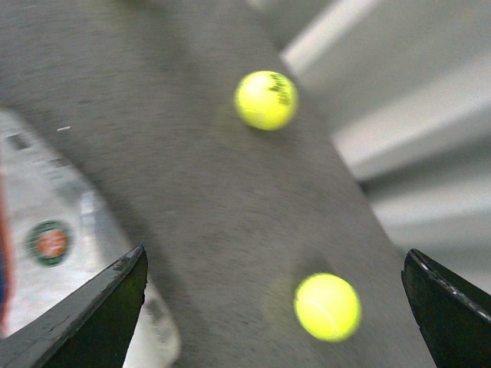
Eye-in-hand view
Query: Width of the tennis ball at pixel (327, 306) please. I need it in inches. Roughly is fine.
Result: 3 inches.
